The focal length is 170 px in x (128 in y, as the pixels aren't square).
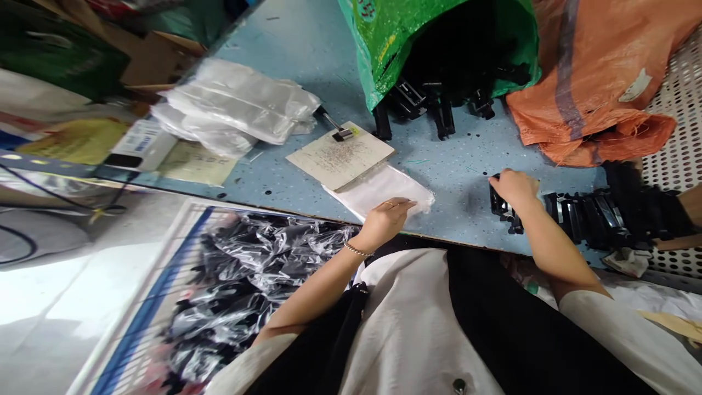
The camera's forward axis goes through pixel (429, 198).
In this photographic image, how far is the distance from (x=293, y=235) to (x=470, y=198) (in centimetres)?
63.3

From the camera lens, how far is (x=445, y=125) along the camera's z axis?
440mm

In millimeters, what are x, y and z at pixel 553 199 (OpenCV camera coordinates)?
(325, 4, 454)

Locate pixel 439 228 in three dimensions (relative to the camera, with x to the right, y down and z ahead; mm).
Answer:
(25, 94, 412)

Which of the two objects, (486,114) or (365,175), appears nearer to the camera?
(365,175)

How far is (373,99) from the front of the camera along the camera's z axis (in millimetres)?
409

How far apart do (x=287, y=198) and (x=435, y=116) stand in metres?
0.45

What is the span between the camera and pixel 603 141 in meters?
0.51

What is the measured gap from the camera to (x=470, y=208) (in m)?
0.43

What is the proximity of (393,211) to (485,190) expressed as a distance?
10.10 inches

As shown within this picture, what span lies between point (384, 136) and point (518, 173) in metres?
0.32

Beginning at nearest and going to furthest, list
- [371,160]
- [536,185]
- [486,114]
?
[536,185] < [371,160] < [486,114]

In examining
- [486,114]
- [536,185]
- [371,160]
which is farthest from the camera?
[486,114]

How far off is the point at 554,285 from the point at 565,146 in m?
0.44

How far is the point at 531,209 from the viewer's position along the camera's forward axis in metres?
0.33

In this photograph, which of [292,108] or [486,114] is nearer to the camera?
[292,108]

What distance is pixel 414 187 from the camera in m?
0.41

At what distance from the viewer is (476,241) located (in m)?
0.41

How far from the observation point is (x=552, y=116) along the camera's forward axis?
437 mm

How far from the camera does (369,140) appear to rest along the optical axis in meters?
0.42

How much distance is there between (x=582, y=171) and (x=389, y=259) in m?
0.63

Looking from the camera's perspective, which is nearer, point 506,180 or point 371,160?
point 506,180

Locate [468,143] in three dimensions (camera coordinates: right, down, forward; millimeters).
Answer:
(110, -199, 478)
